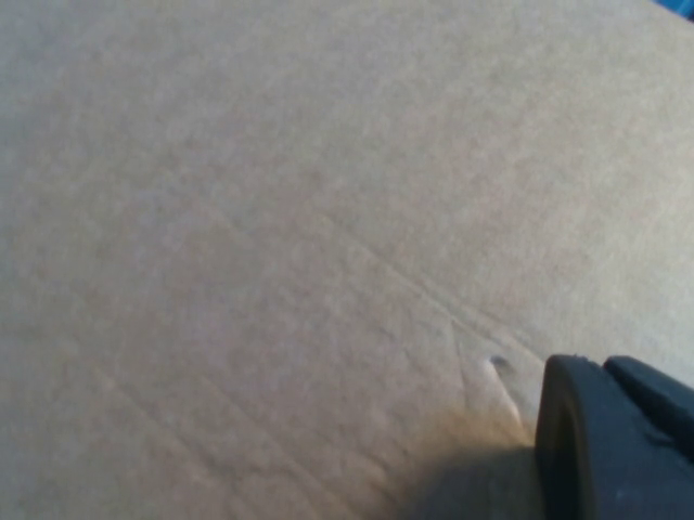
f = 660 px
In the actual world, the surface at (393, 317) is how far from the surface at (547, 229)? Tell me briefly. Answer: 4.4 cm or so.
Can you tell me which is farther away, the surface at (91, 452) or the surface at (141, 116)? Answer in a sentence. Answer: I'd go with the surface at (141, 116).
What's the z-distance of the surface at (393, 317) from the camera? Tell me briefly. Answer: Close to 12.6 cm.
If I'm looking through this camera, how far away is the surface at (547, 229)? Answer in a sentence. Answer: It's 14.6 cm away.
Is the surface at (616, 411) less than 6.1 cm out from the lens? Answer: no
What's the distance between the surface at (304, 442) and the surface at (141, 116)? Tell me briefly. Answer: Straight line: 8.4 cm.
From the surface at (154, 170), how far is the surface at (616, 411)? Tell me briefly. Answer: Best guess: 10.0 cm.
